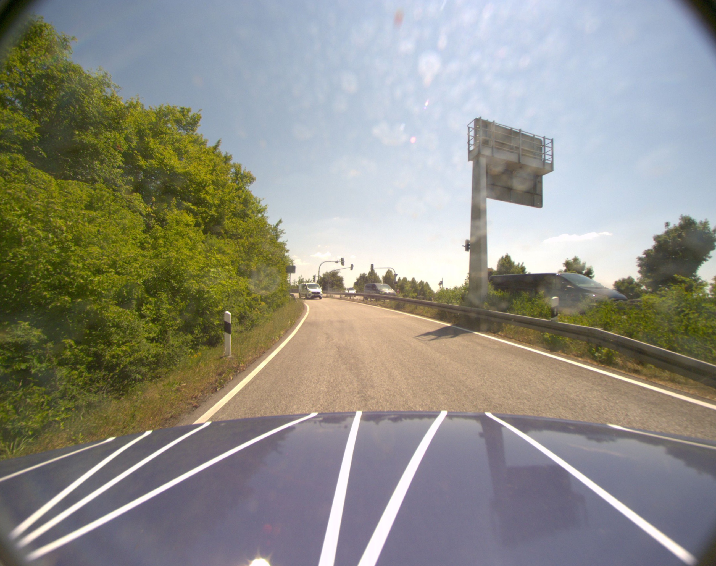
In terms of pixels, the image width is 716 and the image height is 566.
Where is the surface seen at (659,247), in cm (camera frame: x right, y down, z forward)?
(2649, -340, 2220)

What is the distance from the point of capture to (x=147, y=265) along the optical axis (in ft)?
16.1

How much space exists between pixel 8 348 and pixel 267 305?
890 cm

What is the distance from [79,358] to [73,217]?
2712 mm

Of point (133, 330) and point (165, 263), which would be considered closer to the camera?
point (133, 330)

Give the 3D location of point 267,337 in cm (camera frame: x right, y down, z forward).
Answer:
(-269, 152, 737)

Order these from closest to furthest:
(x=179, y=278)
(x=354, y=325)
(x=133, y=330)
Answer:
(x=133, y=330) → (x=179, y=278) → (x=354, y=325)

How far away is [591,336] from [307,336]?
769cm

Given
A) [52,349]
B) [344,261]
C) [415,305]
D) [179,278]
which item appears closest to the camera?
[52,349]

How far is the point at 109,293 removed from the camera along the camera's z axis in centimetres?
366

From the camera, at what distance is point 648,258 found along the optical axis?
23.1 meters

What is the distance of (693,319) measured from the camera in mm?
5180

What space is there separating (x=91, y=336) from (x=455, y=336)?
8357 mm

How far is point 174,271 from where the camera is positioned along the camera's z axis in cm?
549

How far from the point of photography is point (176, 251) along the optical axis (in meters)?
5.61

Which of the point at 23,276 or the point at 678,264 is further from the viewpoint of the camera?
the point at 678,264

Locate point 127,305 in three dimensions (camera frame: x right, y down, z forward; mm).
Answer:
(-4100, 347, 4448)

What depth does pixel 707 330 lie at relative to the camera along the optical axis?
15.5ft

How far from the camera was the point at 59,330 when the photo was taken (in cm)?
353

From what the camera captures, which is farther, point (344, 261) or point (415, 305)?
point (344, 261)

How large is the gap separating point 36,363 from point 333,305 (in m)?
18.3

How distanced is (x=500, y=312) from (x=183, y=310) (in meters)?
9.84

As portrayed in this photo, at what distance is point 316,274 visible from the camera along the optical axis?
41.4m
